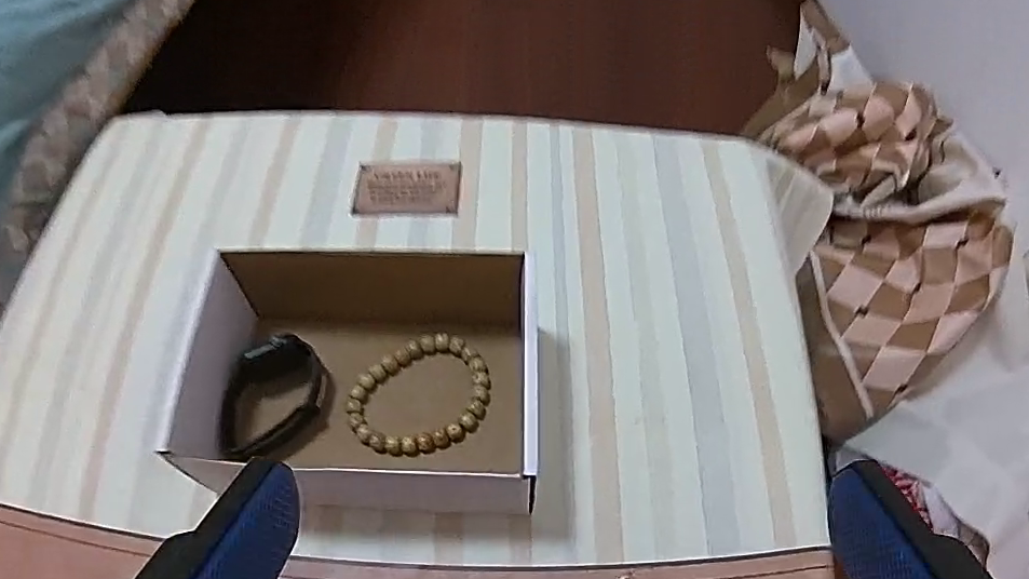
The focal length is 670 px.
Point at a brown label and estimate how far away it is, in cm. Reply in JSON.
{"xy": [409, 189], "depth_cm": 45.4}
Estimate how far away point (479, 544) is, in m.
0.324
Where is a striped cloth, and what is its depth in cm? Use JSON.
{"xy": [653, 300], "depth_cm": 41.4}
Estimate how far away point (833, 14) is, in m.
1.260
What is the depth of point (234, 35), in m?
1.269
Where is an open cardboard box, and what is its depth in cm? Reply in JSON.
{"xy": [531, 365], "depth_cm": 30.5}
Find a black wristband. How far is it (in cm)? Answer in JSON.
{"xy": [272, 394], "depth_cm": 36.0}
